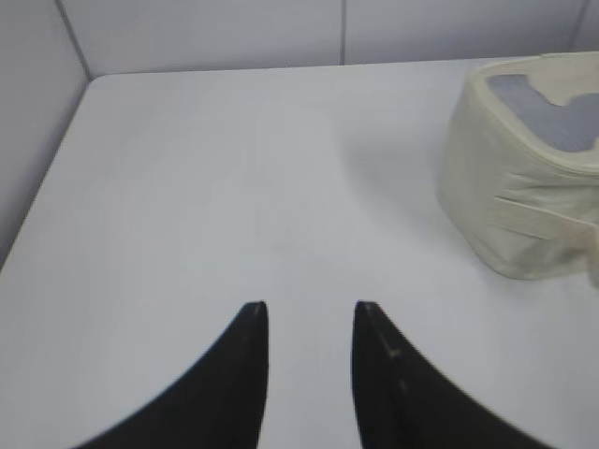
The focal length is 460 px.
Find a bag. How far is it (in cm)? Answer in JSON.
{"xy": [524, 168], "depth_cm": 34.4}
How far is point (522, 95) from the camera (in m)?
0.386
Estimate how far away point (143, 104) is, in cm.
62.9
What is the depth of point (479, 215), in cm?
40.9
